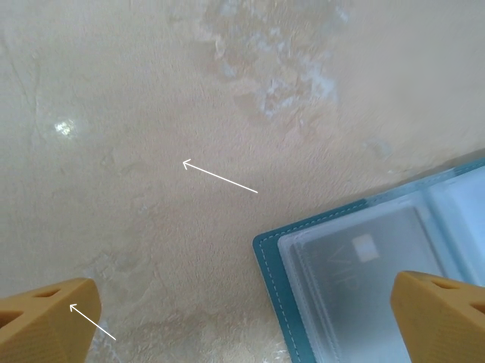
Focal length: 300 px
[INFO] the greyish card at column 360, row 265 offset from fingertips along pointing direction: 30 millimeters
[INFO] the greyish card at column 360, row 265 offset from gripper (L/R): right by 52 millimeters
